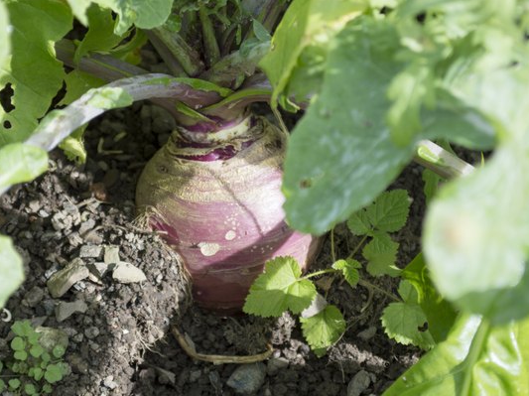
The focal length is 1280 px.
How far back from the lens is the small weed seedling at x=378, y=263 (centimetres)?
It's 87.4 cm away.

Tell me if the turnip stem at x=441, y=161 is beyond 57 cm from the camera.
yes

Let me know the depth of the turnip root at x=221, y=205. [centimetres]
86.2 cm.

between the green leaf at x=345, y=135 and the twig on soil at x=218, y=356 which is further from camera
The twig on soil.

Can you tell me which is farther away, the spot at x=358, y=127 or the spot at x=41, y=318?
The spot at x=41, y=318, I'd say.

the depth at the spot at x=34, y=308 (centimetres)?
About 86.5 cm.

